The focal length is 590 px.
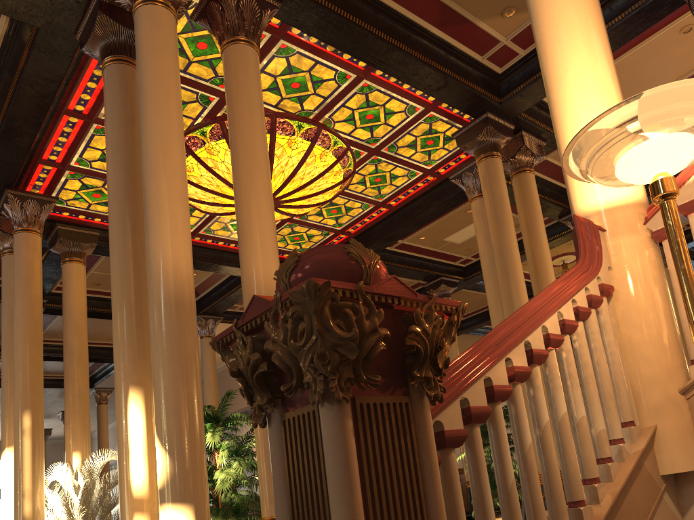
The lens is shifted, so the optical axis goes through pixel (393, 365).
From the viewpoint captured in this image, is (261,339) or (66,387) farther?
(66,387)

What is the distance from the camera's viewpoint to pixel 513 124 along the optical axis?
28.0 feet

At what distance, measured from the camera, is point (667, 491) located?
8.30 feet

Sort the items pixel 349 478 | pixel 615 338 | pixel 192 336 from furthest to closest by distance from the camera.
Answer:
pixel 192 336
pixel 615 338
pixel 349 478

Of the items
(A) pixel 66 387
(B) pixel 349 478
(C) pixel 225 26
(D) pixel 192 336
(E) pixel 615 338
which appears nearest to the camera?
(B) pixel 349 478

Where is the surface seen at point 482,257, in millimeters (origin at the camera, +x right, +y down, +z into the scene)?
(1393, -1700, 9331)

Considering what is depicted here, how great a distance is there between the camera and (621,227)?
269 centimetres

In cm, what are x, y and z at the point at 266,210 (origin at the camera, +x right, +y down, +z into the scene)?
(-117, -139, 530)

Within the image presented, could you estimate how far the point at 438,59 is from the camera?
7235mm

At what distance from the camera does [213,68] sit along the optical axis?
703 centimetres

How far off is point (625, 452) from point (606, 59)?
6.34ft

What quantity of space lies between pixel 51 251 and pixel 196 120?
4281 mm

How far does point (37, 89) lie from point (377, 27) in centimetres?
384

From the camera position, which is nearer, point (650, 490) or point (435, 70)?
point (650, 490)

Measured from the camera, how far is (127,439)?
16.0ft

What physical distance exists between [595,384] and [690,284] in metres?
0.62

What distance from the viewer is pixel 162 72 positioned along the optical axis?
4.93 metres

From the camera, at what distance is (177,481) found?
4210 millimetres

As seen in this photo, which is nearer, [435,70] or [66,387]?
[435,70]

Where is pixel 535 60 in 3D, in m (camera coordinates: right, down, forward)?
(1.78, -3.95, 7.65)

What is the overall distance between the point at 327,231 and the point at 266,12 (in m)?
5.89

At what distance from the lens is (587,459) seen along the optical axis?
2.20 m

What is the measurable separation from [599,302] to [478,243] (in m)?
7.14
